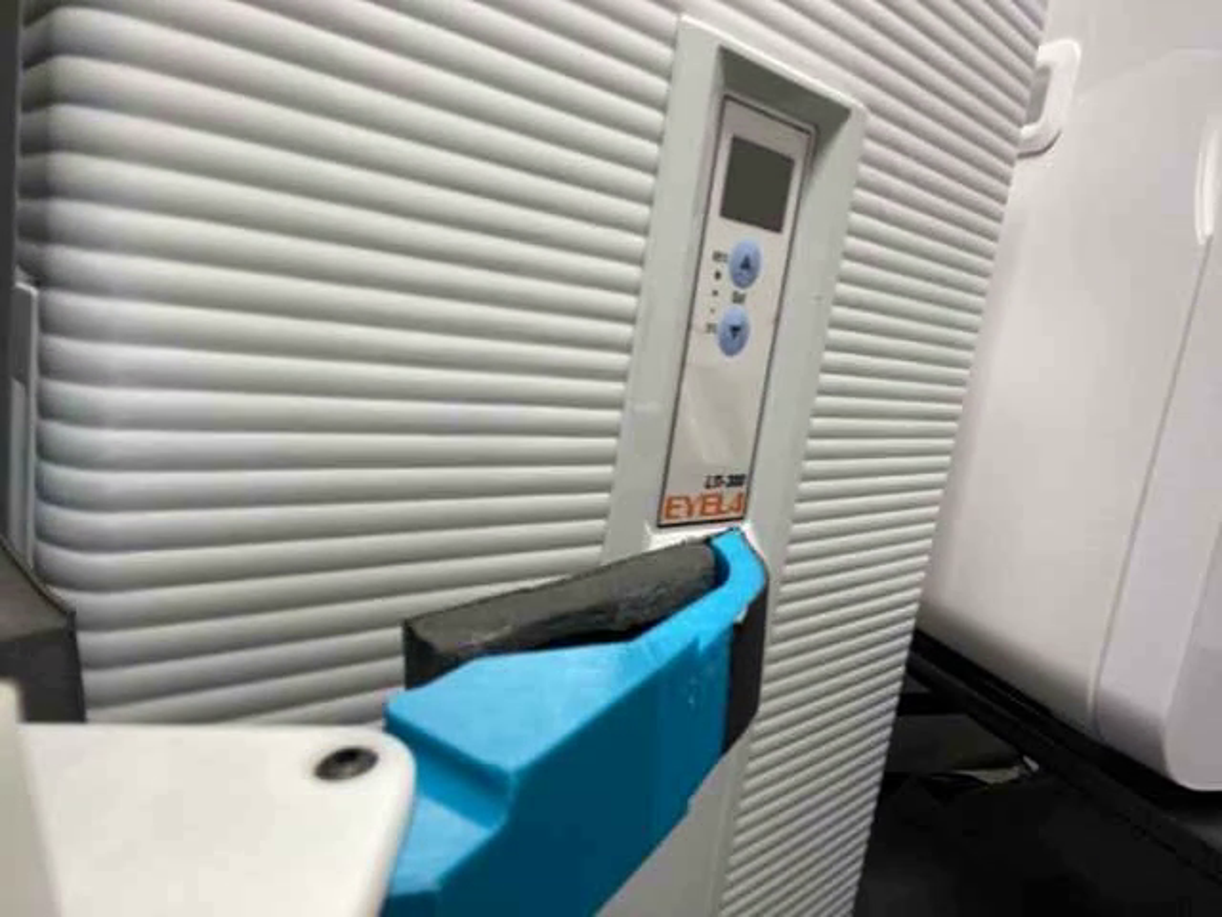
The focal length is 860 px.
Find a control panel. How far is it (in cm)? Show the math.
Pixel: (741, 316)
Edge pixels: (698, 523), (769, 114)
Size in pixels = sqrt((769 - 698)^2 + (523 - 114)^2) = 415 px
Physical size: about 11.5 cm
Distance from the camera = focal length * physical size / size in pixels = 860 * 11.5 / 415 = 23.8 cm
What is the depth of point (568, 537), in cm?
21.9
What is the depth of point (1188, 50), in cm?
31.0
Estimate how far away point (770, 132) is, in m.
0.236
